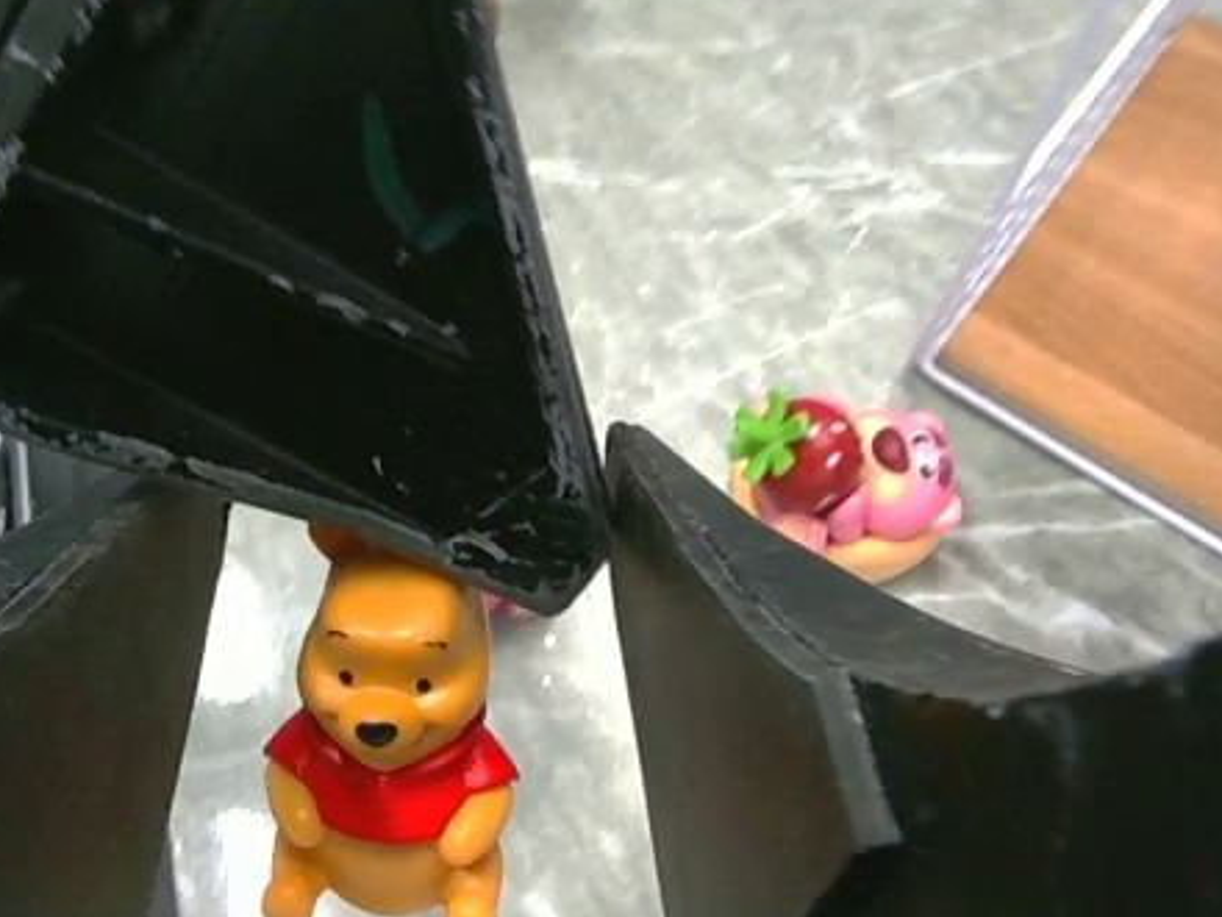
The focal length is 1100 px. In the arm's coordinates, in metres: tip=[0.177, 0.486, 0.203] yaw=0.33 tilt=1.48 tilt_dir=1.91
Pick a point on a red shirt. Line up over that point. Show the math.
Red shirt: at (367, 804)
Spot straight below the gripper: (409, 449)
Gap right in the picture: about -0.004 m
Gap up in the picture: about -0.044 m
Picture right, in the arm's axes = (cos(yaw), sin(yaw)) = (cos(0.33), sin(0.33)) = (0.946, 0.324)
Picture up, in the arm's axes = (-sin(yaw), cos(yaw)) = (-0.324, 0.946)
Move = gap right * picture right + gap up * picture up = -0.004 * (0.946, 0.324) + (-0.044) * (-0.324, 0.946) = (0.010, -0.043) m
Goal = tip + move = (0.177, 0.486) + (0.010, -0.043) = (0.187, 0.443) m
Length of the move = sqrt(0.010^2 + (-0.043)^2) = 0.044 m
Lined up before the move (within 0.02 m)? 0.044 >= 0.02, so no
